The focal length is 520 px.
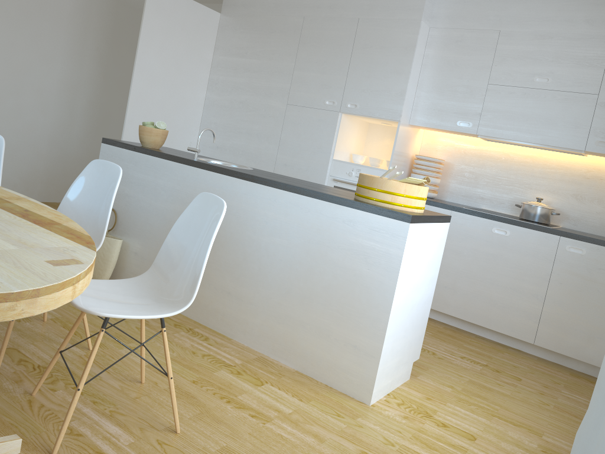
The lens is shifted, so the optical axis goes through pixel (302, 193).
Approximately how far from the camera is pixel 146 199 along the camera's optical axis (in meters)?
3.47

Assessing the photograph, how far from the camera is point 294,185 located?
2.83 m

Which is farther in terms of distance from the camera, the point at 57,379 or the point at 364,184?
the point at 364,184

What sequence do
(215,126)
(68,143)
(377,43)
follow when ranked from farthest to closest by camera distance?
(68,143) > (215,126) > (377,43)

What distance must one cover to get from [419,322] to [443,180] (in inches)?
86.6

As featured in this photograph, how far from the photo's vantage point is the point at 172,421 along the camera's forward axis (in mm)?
2062

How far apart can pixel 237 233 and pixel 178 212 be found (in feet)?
1.63

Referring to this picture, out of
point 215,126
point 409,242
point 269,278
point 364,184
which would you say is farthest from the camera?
point 215,126

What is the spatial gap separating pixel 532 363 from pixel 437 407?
1.38 metres

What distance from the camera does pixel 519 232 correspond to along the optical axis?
3.88 metres

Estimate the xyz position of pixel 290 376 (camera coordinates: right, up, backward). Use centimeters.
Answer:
(-6, -94, -268)

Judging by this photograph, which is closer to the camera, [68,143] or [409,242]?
[409,242]

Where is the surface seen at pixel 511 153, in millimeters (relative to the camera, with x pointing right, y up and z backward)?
(1795, 344, -4495)

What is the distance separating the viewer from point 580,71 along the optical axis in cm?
388

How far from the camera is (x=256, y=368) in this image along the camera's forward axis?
2.70m

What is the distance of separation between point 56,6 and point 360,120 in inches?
135

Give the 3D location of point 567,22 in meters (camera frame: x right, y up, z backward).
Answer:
(2.00, 1.29, -3.94)

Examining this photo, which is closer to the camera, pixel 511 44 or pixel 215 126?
pixel 511 44

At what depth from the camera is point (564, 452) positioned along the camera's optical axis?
2.46 meters

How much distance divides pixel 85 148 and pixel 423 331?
472 cm

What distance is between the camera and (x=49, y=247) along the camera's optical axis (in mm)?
1513

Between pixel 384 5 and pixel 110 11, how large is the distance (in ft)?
10.9

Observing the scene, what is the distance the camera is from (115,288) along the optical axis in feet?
6.88
